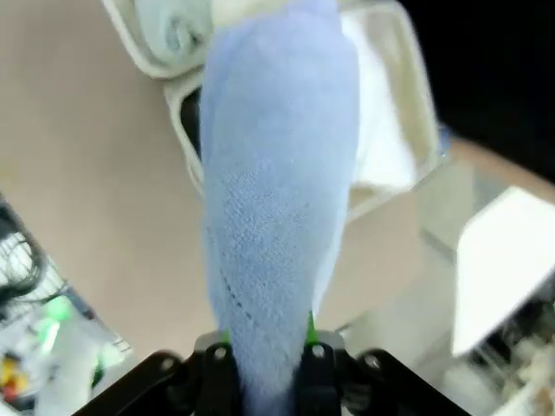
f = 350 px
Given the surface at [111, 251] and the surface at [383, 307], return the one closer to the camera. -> the surface at [111, 251]
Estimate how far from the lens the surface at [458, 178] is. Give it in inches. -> roughly 77.3 inches
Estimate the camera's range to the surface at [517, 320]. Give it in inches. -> roughly 106.9 inches
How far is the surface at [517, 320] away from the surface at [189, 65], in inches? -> roughly 142.8 inches
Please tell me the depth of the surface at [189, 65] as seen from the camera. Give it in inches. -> roughly 11.8 inches
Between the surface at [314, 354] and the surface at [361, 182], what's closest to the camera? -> the surface at [314, 354]
